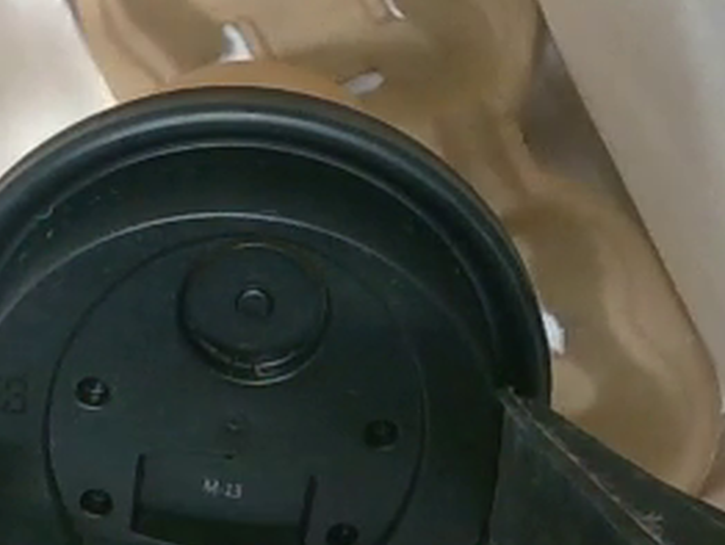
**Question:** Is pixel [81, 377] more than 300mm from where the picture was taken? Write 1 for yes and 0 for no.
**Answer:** 0

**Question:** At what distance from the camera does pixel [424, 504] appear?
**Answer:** Approximately 145mm.

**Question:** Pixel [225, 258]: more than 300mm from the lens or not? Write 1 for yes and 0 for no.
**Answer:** 0

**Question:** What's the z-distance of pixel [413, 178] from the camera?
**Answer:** Approximately 138mm.

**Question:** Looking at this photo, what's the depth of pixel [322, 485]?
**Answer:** Approximately 143mm.

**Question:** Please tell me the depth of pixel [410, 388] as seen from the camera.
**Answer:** Approximately 138mm.

